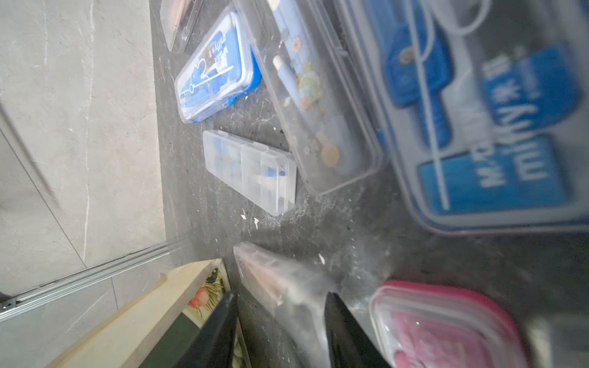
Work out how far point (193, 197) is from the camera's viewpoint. About 35.7 centimeters
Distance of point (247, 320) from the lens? About 27.8 centimeters
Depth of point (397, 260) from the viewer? About 10.2 centimeters
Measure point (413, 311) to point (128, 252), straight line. About 88.0 centimeters
